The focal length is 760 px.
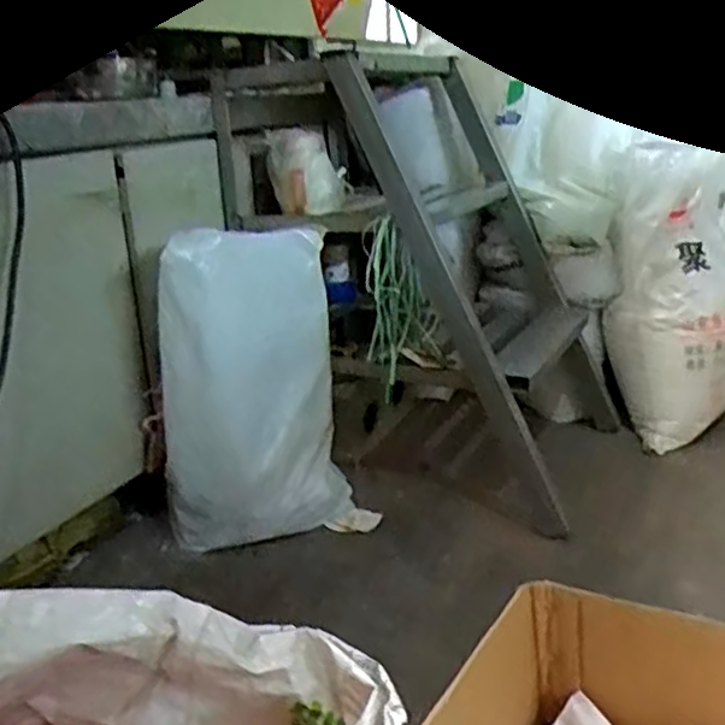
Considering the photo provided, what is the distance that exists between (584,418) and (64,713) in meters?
1.35

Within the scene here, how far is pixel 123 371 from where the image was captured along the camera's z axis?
1.45m

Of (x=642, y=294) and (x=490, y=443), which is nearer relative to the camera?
(x=490, y=443)

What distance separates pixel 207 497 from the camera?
1387 millimetres

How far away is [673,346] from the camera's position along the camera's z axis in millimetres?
1676

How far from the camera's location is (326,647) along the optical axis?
768 millimetres

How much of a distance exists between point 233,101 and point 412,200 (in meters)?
0.47

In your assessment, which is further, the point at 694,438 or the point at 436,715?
the point at 694,438

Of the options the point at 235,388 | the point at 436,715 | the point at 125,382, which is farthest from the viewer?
the point at 125,382

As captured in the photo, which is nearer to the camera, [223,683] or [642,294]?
[223,683]

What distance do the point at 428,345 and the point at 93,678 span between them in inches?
35.61

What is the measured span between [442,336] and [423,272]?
138mm

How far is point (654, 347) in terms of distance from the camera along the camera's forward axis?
5.610 feet

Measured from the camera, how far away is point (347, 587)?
4.600ft

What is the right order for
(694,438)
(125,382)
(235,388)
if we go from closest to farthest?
(235,388), (125,382), (694,438)

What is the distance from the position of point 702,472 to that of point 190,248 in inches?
45.57

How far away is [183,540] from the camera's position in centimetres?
140.6

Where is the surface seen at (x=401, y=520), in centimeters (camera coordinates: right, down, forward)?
(7.6, 30.6, 146.1)

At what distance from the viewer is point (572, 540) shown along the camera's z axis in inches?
56.46

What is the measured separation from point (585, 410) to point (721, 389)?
0.982ft

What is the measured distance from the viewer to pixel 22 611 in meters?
0.70

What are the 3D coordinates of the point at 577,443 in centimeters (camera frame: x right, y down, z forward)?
(48.9, 18.5, 172.2)

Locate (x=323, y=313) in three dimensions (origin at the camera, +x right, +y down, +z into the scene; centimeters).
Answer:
(-7.4, -9.2, 143.0)
